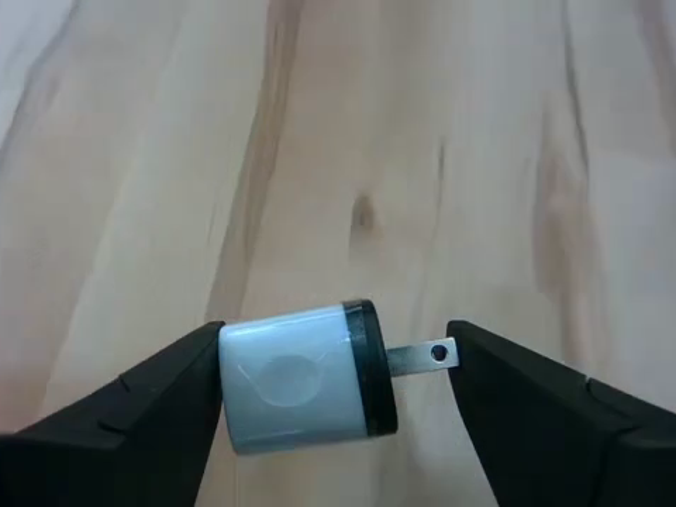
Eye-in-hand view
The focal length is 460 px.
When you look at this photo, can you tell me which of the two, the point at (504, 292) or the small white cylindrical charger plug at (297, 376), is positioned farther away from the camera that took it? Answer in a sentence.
Looking at the point at (504, 292) and the small white cylindrical charger plug at (297, 376), the one further back is the point at (504, 292).

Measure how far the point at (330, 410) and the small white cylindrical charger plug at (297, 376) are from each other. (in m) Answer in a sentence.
The actual distance between the point at (330, 410) and the small white cylindrical charger plug at (297, 376) is close to 0.009 m.

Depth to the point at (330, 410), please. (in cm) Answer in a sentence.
The camera is separated from the point at (330, 410) by 8.9 cm.

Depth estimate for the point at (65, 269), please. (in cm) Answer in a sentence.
Seen from the camera, the point at (65, 269) lies at a depth of 15.0 cm.

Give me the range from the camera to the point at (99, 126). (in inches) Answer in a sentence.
The distance between the lens and the point at (99, 126) is 7.0 in.

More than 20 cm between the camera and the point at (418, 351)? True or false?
false

